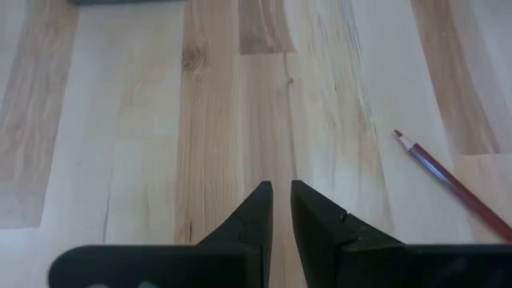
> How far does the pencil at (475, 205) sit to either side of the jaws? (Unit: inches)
right by 4.8
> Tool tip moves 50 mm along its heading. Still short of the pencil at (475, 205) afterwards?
no
